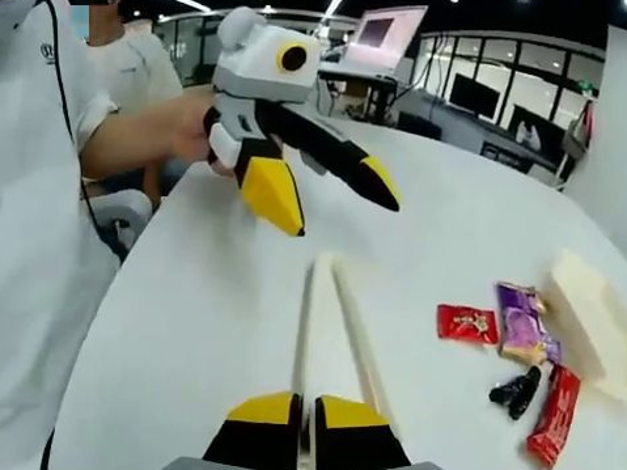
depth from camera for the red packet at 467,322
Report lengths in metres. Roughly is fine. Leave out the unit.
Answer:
0.16
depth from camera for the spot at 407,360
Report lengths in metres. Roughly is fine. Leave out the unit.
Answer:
0.14
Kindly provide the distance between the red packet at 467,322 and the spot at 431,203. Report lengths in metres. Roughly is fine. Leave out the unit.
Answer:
0.19
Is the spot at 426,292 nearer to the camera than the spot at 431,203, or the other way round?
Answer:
spot at 426,292
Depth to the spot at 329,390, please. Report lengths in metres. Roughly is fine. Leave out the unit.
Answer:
0.12
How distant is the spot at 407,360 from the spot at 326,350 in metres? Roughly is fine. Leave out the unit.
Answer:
0.05
